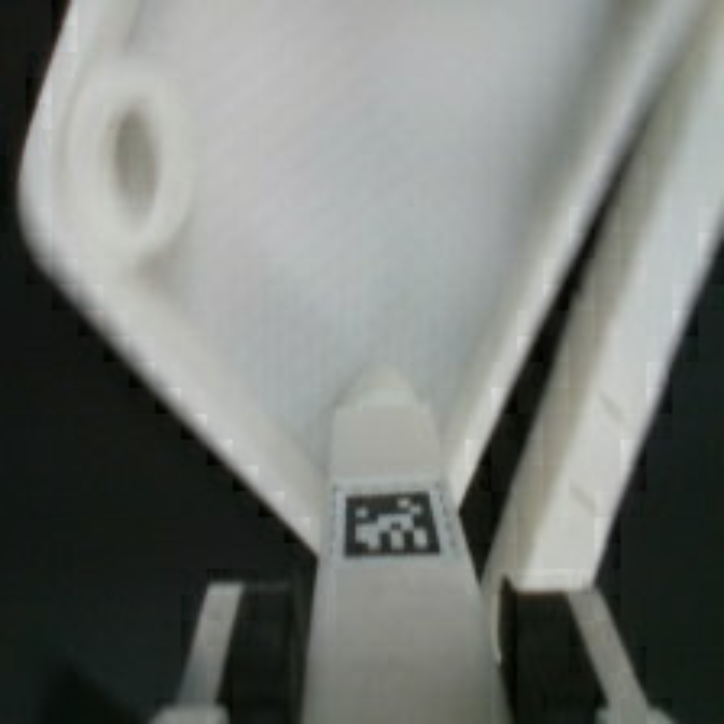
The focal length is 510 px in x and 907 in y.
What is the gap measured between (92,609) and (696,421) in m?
0.24

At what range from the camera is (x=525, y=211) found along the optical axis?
19.0cm

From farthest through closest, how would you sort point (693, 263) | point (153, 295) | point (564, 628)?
1. point (153, 295)
2. point (693, 263)
3. point (564, 628)

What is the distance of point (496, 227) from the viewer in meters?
0.19

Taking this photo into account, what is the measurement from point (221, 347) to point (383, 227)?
0.218ft

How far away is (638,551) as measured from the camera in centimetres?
20.6

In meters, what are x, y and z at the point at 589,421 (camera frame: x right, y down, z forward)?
(0.075, 0.012, 0.172)

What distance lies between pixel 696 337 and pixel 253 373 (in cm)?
17.0

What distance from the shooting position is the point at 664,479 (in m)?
0.20

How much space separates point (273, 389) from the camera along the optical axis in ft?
0.64

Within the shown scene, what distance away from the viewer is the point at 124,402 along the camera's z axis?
0.649 ft

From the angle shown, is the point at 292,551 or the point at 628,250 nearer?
the point at 628,250

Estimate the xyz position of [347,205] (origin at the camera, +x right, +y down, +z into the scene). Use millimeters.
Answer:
(-7, -32, 189)

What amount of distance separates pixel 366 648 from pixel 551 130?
0.476 ft

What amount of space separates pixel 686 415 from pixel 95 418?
0.23m

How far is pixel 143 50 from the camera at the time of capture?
0.18 metres

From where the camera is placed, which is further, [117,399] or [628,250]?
[117,399]

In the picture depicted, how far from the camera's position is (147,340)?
19.1cm

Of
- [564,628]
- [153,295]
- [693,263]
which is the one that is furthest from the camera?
[153,295]

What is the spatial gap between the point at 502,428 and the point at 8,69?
0.20m

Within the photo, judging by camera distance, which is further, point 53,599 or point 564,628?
point 53,599

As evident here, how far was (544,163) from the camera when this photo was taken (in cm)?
18.8

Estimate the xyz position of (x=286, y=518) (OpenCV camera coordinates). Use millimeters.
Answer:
(-32, 36, 198)
